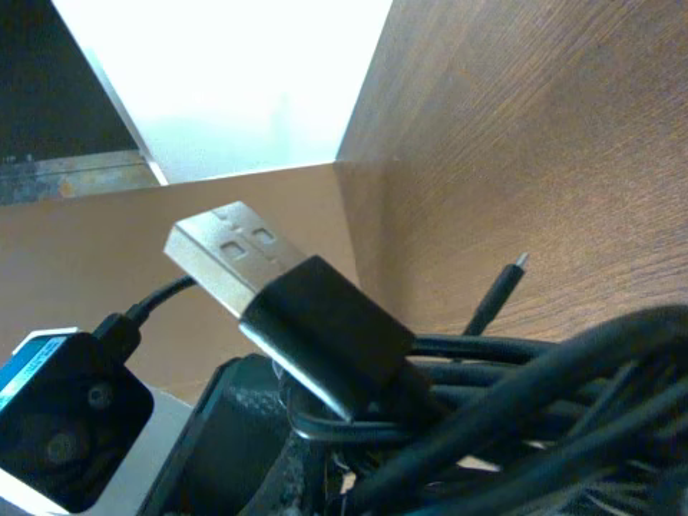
Measured in 3D, the distance from the point at 588,261 to the point at 224,109 is 24 in.
From where the picture was taken, the point at 113,59 is about 23 in away.
The camera sees the point at 508,230 at a depth of 16 in.
The distance from the camera to the point at 304,86 is 28 in.
Between the point at 588,261 and the point at 63,119, the greater distance from the camera belongs to the point at 63,119.
The range from the camera to the point at 627,177 is 11 in.
The point at 224,109 appears at a camera distance of 29 in.
